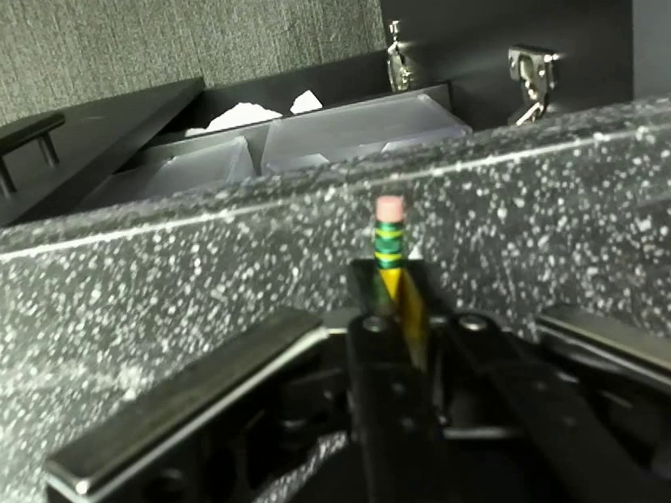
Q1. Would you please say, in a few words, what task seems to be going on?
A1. Picking up or moving a pencil

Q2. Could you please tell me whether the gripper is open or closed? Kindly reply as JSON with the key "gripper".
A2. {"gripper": "closed"}

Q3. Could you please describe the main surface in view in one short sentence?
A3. The main surface is dark with white speckles.

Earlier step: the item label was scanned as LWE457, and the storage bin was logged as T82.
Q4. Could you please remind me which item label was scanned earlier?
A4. Item label LWE457

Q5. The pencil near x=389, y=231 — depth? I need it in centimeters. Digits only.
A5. 16.1

